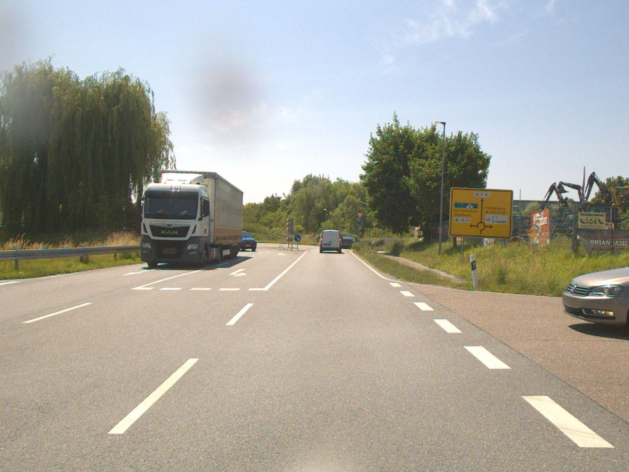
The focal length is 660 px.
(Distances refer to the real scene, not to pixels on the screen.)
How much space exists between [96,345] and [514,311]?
25.3ft

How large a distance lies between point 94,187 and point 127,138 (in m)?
4.40

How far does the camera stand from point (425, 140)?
5632 cm

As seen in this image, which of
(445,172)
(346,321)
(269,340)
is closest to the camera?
(269,340)

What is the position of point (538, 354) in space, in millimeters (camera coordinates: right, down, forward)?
(2852, 1431, 8332)

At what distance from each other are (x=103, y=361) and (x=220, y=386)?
1876 mm

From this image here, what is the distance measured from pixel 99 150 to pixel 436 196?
26095 mm

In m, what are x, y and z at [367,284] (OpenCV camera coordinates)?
(1.59, 1.36, 19.53)

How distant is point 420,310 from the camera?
42.5ft

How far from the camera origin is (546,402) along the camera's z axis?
6.06m

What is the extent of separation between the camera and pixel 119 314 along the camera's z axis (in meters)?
12.3

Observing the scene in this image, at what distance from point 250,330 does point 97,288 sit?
8.51 metres

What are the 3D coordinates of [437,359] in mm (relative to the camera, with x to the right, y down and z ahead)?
(1506, 1438, 8034)

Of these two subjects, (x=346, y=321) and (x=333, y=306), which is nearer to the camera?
(x=346, y=321)

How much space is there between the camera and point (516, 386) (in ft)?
22.0

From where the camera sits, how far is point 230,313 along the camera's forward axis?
40.4 ft

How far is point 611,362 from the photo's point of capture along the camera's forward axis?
780cm

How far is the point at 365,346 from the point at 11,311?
24.6 ft

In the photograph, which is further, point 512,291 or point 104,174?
point 104,174

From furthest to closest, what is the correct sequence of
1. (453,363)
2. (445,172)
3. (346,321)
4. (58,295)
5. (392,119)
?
(392,119), (445,172), (58,295), (346,321), (453,363)

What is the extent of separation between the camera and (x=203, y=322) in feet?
36.9

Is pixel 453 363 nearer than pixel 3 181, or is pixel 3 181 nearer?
pixel 453 363

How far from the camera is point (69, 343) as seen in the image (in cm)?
914
